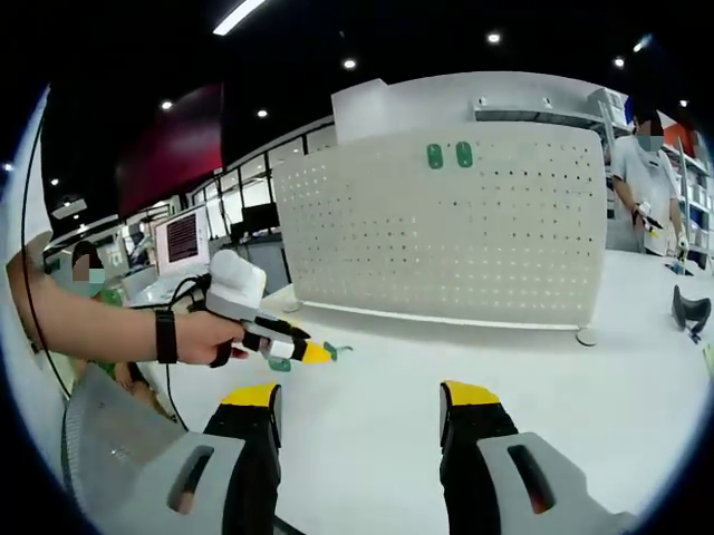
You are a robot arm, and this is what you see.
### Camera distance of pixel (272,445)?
2.7 in

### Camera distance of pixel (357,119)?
95.0 in

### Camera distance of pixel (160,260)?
28.2 in

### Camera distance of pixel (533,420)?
7.3 in

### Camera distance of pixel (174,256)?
27.9 in

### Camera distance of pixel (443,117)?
85.2 in

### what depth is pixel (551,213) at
11.1 in

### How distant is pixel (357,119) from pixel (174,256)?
101.9 in

